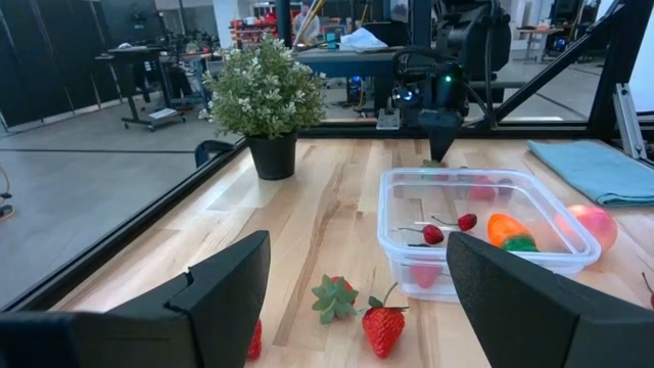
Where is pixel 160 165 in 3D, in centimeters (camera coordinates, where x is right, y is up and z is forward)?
(-131.9, 17.3, 257.2)

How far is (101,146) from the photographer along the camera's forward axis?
10.043 feet

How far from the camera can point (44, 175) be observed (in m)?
2.552

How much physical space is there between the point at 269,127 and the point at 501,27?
32.4 centimetres

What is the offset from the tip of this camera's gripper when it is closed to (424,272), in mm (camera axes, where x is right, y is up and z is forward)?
(69, -52, 166)

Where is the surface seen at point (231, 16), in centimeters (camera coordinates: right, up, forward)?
(-105.8, 183.3, 353.5)

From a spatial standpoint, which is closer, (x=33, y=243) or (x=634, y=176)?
(x=634, y=176)

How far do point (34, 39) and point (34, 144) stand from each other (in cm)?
101.4

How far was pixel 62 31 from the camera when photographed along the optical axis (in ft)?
10.823

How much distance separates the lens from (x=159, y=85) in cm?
353.9

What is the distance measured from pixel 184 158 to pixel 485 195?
2.643m

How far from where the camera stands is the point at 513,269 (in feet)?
0.253

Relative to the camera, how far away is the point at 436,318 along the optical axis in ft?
0.931

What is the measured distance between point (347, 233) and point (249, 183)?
213mm

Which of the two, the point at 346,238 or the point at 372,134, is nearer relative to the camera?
the point at 346,238

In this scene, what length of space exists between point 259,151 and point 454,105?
0.960 feet

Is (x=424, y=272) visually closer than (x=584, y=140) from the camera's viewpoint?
Yes

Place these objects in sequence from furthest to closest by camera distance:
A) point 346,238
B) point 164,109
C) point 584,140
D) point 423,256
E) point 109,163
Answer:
point 164,109 → point 109,163 → point 584,140 → point 346,238 → point 423,256

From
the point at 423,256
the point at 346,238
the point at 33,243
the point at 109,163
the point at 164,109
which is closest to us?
the point at 423,256

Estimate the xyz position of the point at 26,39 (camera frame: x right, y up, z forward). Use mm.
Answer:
(-2906, 1415, 3139)

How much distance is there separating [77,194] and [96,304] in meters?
2.403

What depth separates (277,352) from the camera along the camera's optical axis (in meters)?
0.263

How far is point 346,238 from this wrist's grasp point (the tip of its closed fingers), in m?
0.288

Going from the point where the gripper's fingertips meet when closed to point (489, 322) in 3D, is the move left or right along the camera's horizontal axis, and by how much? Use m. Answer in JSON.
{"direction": "right", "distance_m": 0.031}

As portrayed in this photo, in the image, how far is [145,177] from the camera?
239.4 cm

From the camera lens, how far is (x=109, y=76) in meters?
3.695

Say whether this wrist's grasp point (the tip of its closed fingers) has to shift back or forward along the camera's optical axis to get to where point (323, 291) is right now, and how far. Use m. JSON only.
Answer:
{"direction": "forward", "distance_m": 0.179}
